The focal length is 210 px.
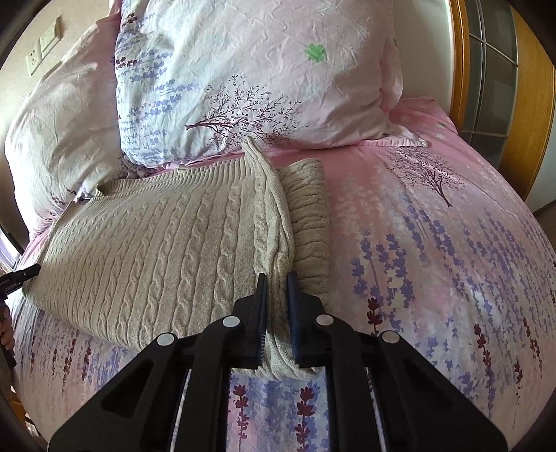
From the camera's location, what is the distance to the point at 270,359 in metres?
0.100

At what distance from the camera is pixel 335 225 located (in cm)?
18.0

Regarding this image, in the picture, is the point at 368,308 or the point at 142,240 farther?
the point at 142,240

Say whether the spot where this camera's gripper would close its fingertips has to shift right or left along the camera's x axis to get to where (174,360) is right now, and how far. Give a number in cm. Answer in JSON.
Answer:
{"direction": "left", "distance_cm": 3.7}

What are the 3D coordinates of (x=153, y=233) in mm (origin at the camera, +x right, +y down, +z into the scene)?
(-117, 7, 176)

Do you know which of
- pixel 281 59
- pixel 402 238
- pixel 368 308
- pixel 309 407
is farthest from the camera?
pixel 281 59

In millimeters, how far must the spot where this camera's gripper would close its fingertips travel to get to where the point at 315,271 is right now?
26

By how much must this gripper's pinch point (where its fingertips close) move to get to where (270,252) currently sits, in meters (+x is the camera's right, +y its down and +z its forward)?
(-0.006, -0.020, 0.003)

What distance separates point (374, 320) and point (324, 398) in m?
0.060

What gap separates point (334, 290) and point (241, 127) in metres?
0.206

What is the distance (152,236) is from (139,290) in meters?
0.056

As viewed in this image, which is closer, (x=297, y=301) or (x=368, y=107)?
(x=297, y=301)

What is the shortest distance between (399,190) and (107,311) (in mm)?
297

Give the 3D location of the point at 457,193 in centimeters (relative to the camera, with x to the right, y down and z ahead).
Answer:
(20.7, -3.7, 17.9)

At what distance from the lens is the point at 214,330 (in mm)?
70

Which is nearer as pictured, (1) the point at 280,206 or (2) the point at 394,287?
(2) the point at 394,287

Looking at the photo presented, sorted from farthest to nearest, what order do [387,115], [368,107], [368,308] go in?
[387,115] > [368,107] > [368,308]

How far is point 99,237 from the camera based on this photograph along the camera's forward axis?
18.3 cm

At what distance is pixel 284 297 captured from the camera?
0.112 meters

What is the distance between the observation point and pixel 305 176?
7.38 inches

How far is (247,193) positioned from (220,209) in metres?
0.029

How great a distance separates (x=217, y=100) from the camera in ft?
0.708

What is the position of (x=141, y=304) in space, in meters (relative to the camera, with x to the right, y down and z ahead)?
(-0.101, 0.058, 0.129)

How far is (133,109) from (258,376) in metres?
0.340

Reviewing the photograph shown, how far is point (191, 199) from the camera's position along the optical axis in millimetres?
202

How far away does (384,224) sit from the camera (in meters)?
0.171

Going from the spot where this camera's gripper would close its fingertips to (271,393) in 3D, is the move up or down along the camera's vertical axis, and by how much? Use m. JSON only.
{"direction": "down", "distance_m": 0.063}
